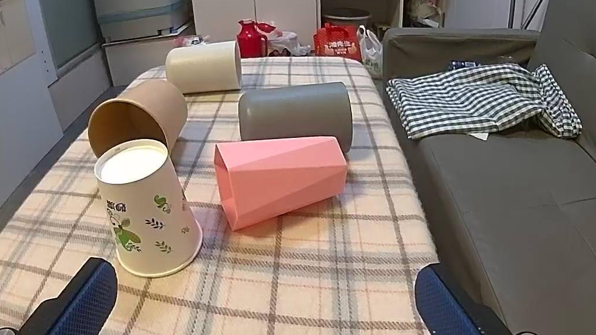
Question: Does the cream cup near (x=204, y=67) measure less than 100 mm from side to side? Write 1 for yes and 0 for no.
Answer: 1

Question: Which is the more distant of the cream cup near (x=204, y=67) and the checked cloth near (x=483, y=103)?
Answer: checked cloth

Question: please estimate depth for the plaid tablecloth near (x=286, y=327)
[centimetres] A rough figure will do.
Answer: 20

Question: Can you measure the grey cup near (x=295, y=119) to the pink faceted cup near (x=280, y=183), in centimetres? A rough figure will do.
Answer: 8

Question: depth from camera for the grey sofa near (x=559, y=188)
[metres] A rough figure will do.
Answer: 0.56

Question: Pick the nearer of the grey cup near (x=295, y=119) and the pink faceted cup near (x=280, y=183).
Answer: pink faceted cup

